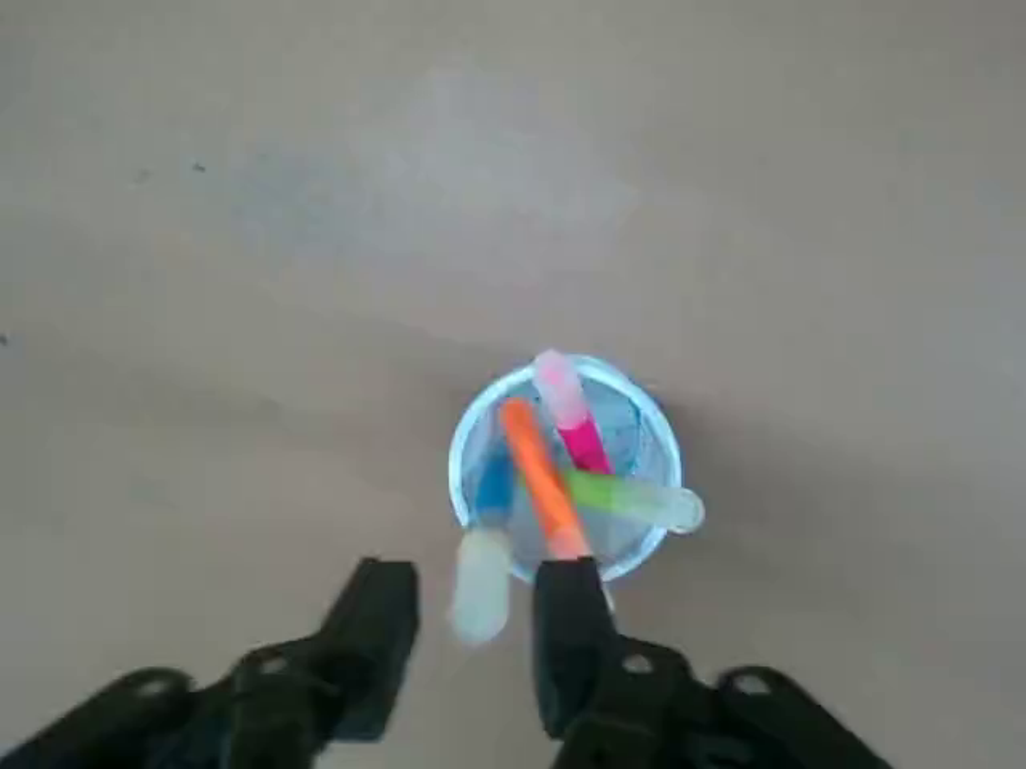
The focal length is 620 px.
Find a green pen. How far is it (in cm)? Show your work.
Position in the image: (667, 508)
Edges: (629, 519), (636, 480)
Apparent size = √((636 - 629)² + (519 - 480)²) = 40 px
Real size ≈ 1.5 cm
Depth = focal length · real size / apparent size = 620 · 1.5 / 40 = 23.2 cm
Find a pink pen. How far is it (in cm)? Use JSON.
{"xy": [589, 449], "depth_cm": 24.2}
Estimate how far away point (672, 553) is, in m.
0.336
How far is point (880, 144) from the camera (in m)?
0.297
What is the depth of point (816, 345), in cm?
31.3
